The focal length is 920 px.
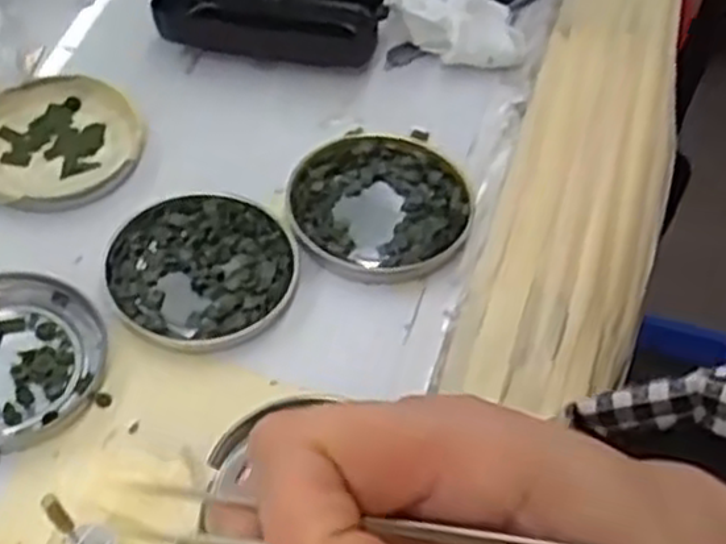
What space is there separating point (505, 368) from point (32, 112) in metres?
0.253

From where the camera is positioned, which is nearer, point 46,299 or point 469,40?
point 46,299

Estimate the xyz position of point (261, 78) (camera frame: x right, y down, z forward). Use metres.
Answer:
(-0.051, -0.094, 0.465)

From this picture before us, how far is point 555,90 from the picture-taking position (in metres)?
0.468

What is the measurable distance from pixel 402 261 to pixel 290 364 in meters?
0.069

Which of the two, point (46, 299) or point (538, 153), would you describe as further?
point (538, 153)

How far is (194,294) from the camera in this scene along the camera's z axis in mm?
378

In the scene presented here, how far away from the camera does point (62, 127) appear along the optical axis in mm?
434

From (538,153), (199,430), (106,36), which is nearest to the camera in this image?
(199,430)

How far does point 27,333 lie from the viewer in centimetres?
35.8

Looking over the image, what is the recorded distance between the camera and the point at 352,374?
0.357 m

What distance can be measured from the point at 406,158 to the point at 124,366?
162 mm

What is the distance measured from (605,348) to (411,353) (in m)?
0.078

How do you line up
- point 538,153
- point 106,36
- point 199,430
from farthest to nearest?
1. point 106,36
2. point 538,153
3. point 199,430

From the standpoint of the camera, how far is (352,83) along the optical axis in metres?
0.455

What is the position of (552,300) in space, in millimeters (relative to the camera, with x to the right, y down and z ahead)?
(76, 13, 385)

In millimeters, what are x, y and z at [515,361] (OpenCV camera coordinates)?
(59, 36, 366)

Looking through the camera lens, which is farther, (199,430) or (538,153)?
(538,153)

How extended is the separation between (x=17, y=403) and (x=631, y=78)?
12.87 inches

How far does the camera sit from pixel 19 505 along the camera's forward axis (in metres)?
0.310

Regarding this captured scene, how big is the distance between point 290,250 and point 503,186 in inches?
3.91

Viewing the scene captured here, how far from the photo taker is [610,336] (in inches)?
15.02

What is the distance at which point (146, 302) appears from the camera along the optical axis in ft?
1.218
